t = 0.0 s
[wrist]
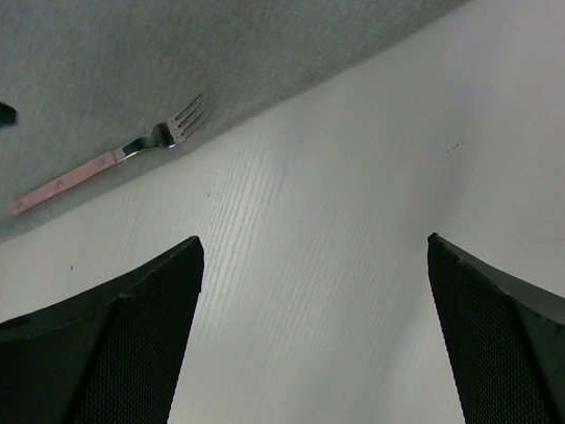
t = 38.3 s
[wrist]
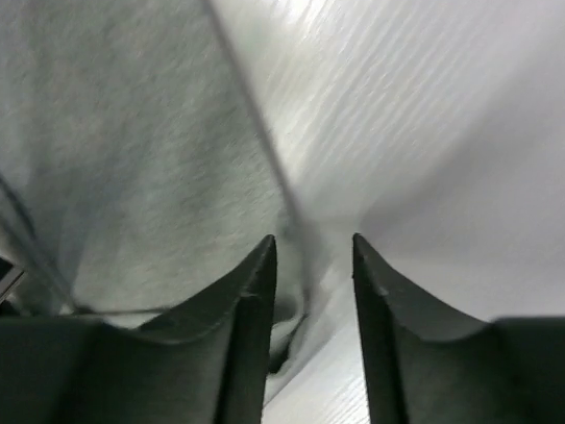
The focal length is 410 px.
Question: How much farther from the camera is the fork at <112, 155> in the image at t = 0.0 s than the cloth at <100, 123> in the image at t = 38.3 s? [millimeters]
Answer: 182 mm

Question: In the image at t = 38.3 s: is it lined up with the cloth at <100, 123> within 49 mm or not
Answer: No

